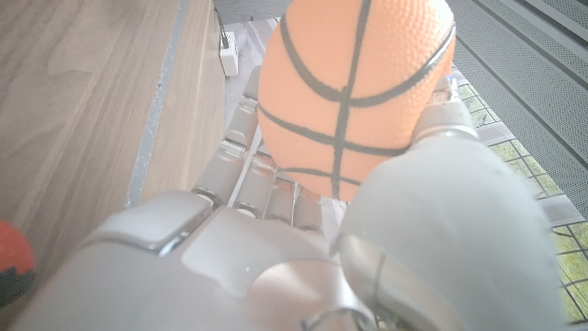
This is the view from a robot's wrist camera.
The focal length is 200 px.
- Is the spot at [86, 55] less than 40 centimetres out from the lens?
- yes
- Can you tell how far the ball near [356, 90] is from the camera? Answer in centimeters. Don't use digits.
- eight centimetres
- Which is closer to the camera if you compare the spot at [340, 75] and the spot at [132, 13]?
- the spot at [340, 75]
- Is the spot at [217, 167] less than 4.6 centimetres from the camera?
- no
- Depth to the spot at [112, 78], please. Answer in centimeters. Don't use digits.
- twenty centimetres
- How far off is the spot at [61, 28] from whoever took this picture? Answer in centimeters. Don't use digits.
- fifteen centimetres
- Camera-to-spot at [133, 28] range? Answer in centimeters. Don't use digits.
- twenty-four centimetres
